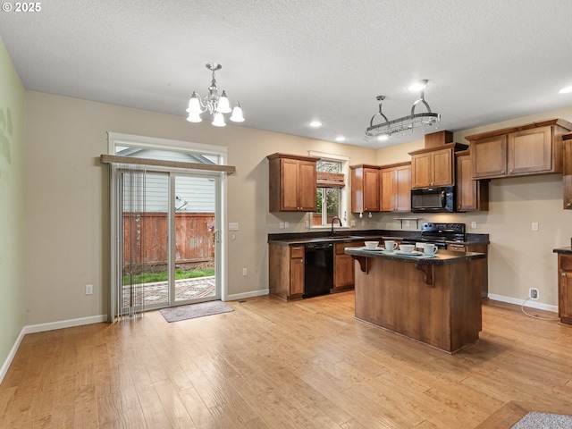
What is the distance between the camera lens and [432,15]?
7.73ft

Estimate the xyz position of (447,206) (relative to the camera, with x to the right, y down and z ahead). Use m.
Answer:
(2.63, -0.12, 5.25)

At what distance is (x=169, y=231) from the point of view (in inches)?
183

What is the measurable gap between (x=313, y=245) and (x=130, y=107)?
3322mm

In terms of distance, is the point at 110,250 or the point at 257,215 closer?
the point at 110,250

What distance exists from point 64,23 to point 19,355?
9.79 feet

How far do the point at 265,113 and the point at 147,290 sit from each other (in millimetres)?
2967

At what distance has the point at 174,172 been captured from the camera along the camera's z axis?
15.4 ft

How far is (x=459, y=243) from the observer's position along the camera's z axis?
4926 millimetres

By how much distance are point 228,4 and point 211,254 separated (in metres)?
3.60

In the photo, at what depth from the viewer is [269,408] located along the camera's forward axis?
220 centimetres

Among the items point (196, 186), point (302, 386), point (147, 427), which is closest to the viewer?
point (147, 427)

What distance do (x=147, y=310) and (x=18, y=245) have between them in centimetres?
176

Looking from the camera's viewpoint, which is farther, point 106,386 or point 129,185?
point 129,185

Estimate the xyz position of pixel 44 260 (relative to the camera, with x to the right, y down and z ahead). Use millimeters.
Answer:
(-2833, 539, 3768)

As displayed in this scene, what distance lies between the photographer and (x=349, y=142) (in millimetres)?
6441

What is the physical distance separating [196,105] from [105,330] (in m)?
2.83

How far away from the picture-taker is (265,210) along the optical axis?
5500 mm

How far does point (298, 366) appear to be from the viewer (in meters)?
2.81

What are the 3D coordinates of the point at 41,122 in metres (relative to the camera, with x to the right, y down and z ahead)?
(-2.87, -1.08, 3.78)

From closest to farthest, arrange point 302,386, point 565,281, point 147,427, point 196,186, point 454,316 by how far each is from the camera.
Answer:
point 147,427 → point 302,386 → point 454,316 → point 565,281 → point 196,186

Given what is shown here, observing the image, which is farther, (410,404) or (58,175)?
(58,175)

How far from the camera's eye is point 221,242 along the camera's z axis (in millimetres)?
5078
